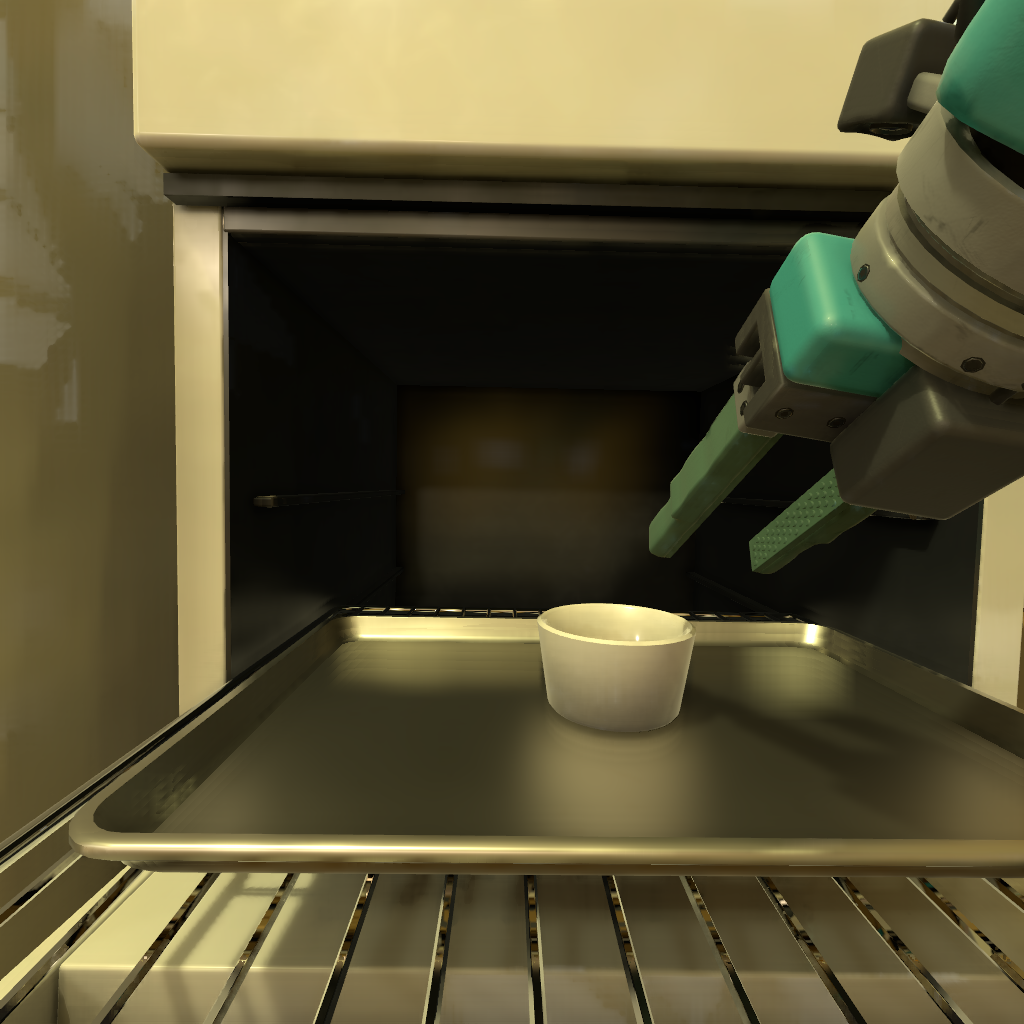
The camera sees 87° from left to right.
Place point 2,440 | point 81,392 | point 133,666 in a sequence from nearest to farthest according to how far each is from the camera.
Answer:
point 2,440 < point 81,392 < point 133,666

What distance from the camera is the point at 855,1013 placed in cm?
12.6

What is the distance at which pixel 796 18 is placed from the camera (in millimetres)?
284

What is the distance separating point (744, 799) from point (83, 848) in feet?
0.727

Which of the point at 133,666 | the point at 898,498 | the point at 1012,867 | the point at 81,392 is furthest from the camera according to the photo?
the point at 133,666

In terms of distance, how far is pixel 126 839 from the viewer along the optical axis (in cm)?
15.5

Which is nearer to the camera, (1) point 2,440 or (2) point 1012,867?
(2) point 1012,867

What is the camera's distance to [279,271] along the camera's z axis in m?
0.382

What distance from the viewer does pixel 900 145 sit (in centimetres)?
28.8

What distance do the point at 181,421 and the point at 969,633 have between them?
512 millimetres

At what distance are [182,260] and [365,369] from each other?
12.48 inches

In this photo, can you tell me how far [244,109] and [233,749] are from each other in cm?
32.4

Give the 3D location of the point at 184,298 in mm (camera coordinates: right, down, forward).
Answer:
(-198, -129, 324)

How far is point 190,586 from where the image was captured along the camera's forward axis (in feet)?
1.094

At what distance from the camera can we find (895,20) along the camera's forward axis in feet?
0.934

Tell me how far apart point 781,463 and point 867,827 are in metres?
0.451

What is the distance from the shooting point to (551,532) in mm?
836

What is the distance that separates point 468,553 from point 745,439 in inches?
26.82

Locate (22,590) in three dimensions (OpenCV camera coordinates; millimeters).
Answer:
(-347, 56, 379)

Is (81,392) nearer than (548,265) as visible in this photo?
No

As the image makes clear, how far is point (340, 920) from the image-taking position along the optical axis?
25.6cm

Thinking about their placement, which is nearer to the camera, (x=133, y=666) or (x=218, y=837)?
(x=218, y=837)

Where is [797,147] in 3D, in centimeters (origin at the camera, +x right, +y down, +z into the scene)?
(15.3, -19.6, 28.8)
